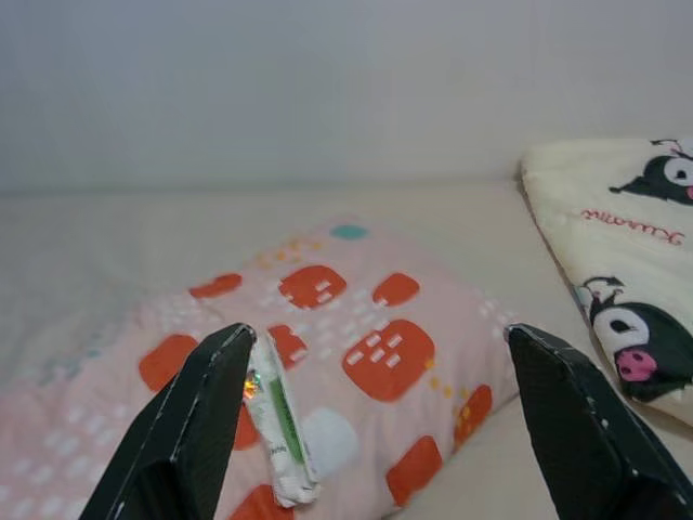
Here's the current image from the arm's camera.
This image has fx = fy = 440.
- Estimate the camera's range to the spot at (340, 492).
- The camera is 34.1 centimeters from the spot at (340, 492).
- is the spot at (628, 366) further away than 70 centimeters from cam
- nope
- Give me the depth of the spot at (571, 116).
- 86.2 centimeters.
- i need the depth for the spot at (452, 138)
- The camera is 88.8 centimeters from the spot at (452, 138).
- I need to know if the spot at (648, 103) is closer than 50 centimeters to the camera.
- nope
